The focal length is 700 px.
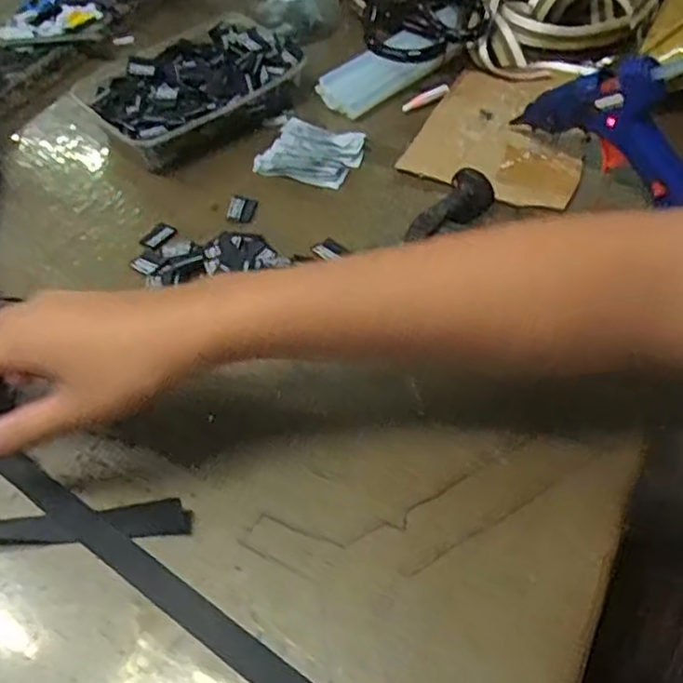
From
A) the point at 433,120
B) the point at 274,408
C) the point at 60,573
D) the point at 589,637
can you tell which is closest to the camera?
the point at 589,637

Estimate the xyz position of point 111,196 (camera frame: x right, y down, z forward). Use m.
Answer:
(-0.175, -0.110, 0.534)

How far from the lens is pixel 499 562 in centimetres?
34.3

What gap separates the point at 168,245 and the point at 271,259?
0.08 meters

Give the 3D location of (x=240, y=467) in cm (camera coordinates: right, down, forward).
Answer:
(-5.6, 6.9, 38.6)

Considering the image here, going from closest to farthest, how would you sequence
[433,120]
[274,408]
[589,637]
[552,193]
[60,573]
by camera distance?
[589,637] < [60,573] < [274,408] < [552,193] < [433,120]

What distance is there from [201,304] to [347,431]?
0.12 m

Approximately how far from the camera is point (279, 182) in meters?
0.54

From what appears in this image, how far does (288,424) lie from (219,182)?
0.23 metres

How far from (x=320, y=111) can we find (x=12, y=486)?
14.75 inches

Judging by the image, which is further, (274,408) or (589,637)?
(274,408)

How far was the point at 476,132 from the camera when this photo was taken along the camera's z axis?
55.0 cm

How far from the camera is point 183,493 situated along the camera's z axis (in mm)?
377

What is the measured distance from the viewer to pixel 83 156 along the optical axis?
1.823 ft

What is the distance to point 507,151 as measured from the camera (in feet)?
1.75

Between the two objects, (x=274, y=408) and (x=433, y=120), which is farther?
(x=433, y=120)

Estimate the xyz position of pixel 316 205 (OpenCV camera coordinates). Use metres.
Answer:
(-0.018, -0.101, 0.521)

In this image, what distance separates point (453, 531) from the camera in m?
0.35

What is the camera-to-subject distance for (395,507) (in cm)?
36.4

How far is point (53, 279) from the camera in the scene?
48.5cm

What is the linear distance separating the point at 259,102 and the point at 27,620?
40.6 cm

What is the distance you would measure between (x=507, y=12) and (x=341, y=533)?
468 millimetres

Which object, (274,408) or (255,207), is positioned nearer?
(274,408)
